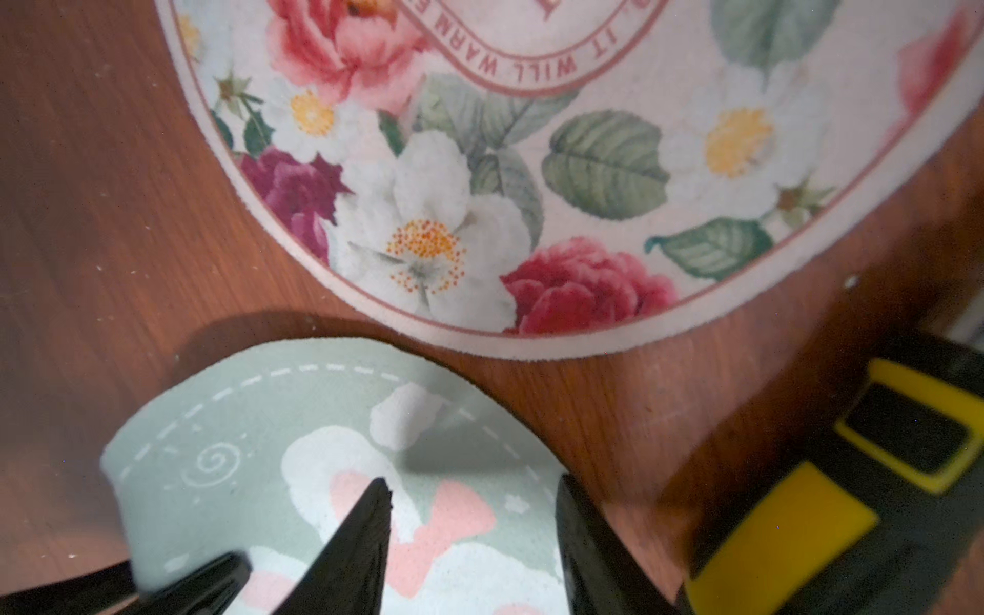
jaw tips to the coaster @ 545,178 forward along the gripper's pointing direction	2.0 centimetres
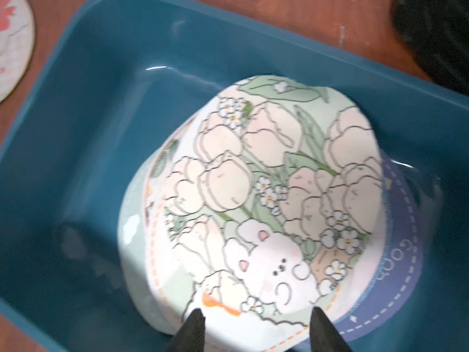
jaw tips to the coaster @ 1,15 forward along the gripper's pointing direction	26.4 centimetres
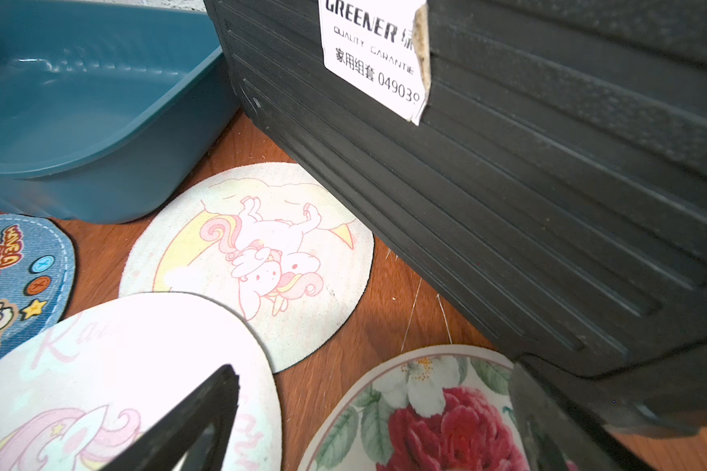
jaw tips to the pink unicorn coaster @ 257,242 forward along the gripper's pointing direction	11.6 centimetres
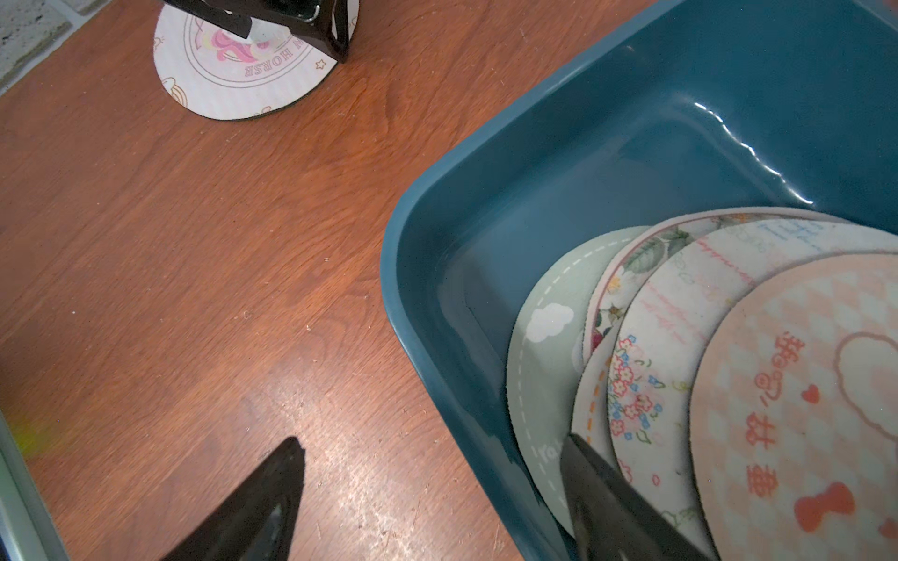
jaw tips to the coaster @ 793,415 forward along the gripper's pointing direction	3.5 centimetres
